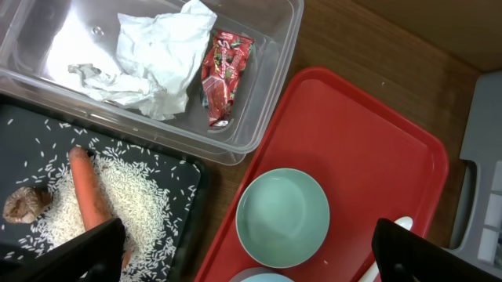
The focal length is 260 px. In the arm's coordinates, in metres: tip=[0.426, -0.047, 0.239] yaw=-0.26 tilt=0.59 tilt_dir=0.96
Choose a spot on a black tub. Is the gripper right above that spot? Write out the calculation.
Black tub: pixel (188, 195)
Where the gripper would land: (208, 183)
Offset right in the image: about -0.024 m
Offset up in the image: about -0.015 m
Image right, in the arm's axes = (cos(yaw), sin(yaw)) = (cos(-0.26), sin(-0.26)) = (0.966, -0.257)
Image up, in the arm's axes = (-sin(yaw), cos(yaw)) = (0.257, 0.966)
Move = offset right * image right + offset up * image up = -0.024 * (0.966, -0.257) + (-0.015) * (0.257, 0.966) = (-0.027, -0.008) m
Goal = tip + move = (0.426, -0.047) + (-0.027, -0.008) = (0.399, -0.055) m
Length of the move = sqrt((-0.027)^2 + (-0.008)^2) = 0.028 m
Lined up (within 0.02 m)? 0.028 >= 0.02, so no
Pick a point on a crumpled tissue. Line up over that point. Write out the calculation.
Crumpled tissue: pixel (157, 54)
Where the gripper would land: (208, 183)
Offset right in the image: about -0.065 m
Offset up in the image: about 0.155 m
Image right, in the arm's axes = (cos(yaw), sin(yaw)) = (cos(-0.26), sin(-0.26)) = (0.966, -0.257)
Image up, in the arm's axes = (-sin(yaw), cos(yaw)) = (0.257, 0.966)
Move = offset right * image right + offset up * image up = -0.065 * (0.966, -0.257) + 0.155 * (0.257, 0.966) = (-0.023, 0.166) m
Goal = tip + move = (0.426, -0.047) + (-0.023, 0.166) = (0.403, 0.119) m
Length of the move = sqrt((-0.023)^2 + 0.166^2) = 0.168 m
Lined up before moving (within 0.02 m)? 0.168 >= 0.02, so no
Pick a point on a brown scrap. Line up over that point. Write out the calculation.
Brown scrap: pixel (22, 205)
Where the gripper would land: (208, 183)
Offset right in the image: about -0.194 m
Offset up in the image: about -0.019 m
Image right, in the arm's axes = (cos(yaw), sin(yaw)) = (cos(-0.26), sin(-0.26)) = (0.966, -0.257)
Image up, in the arm's axes = (-sin(yaw), cos(yaw)) = (0.257, 0.966)
Move = offset right * image right + offset up * image up = -0.194 * (0.966, -0.257) + (-0.019) * (0.257, 0.966) = (-0.192, 0.032) m
Goal = tip + move = (0.426, -0.047) + (-0.192, 0.032) = (0.234, -0.015) m
Length of the move = sqrt((-0.192)^2 + 0.032^2) = 0.195 m
Lined up before moving (within 0.02 m)? 0.195 >= 0.02, so no
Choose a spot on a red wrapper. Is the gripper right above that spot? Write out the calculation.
Red wrapper: pixel (223, 74)
Where the gripper would land: (208, 183)
Offset right in the image: about 0.016 m
Offset up in the image: about 0.139 m
Image right, in the arm's axes = (cos(yaw), sin(yaw)) = (cos(-0.26), sin(-0.26)) = (0.966, -0.257)
Image up, in the arm's axes = (-sin(yaw), cos(yaw)) = (0.257, 0.966)
Move = offset right * image right + offset up * image up = 0.016 * (0.966, -0.257) + 0.139 * (0.257, 0.966) = (0.051, 0.130) m
Goal = tip + move = (0.426, -0.047) + (0.051, 0.130) = (0.477, 0.083) m
Length of the move = sqrt(0.051^2 + 0.130^2) = 0.140 m
Lined up (within 0.02 m)? 0.140 >= 0.02, so no
